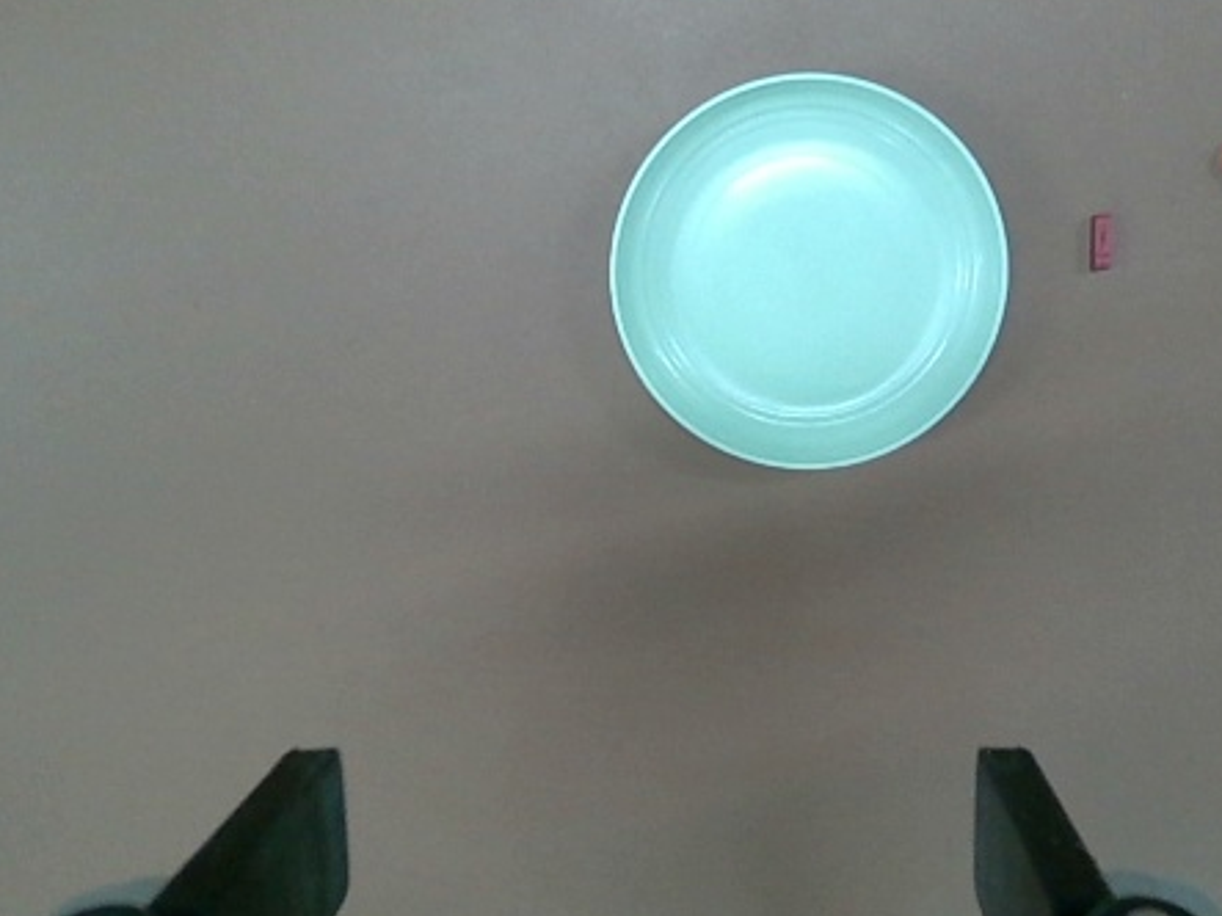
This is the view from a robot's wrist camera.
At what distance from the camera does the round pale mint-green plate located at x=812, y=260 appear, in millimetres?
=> The round pale mint-green plate located at x=812, y=260 sits about 549 mm away.
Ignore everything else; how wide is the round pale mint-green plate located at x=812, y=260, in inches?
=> Best guess: 8 in.
